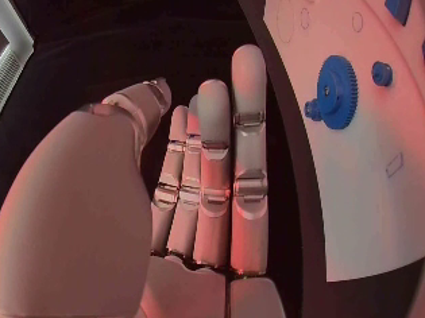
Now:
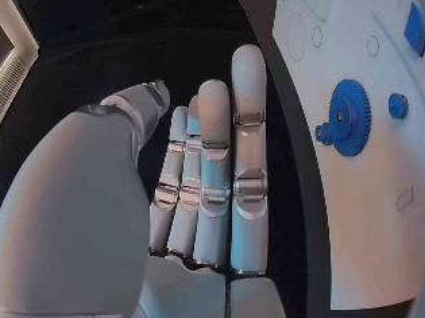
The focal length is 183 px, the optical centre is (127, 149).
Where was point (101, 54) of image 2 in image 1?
[97, 46]
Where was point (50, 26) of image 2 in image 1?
[45, 20]
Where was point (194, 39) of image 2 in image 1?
[189, 29]
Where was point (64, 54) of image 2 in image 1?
[59, 48]
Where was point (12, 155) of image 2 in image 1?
[10, 150]
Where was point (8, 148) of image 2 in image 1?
[6, 144]
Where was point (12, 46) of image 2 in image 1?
[7, 42]
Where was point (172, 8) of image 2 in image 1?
out of view
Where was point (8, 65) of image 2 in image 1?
[4, 60]
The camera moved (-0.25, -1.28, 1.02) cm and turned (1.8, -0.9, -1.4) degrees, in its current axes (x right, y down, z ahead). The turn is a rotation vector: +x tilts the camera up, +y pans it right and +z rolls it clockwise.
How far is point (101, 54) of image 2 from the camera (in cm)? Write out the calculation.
In image 1: (97, 46)
Lens distortion: too large to triangulate
Depth by eye ≈ 119.3 cm
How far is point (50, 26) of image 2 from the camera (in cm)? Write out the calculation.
In image 1: (45, 20)
Lens distortion: too large to triangulate
Depth by eye ≈ 162.0 cm
